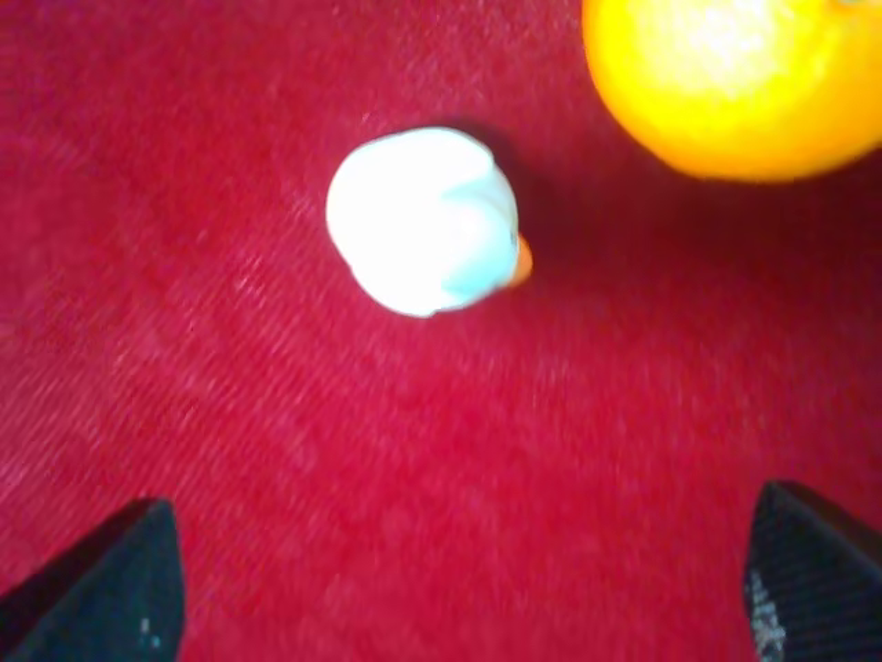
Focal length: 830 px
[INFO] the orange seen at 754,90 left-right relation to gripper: right
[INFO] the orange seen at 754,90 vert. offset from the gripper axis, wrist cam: up: 0.056 m
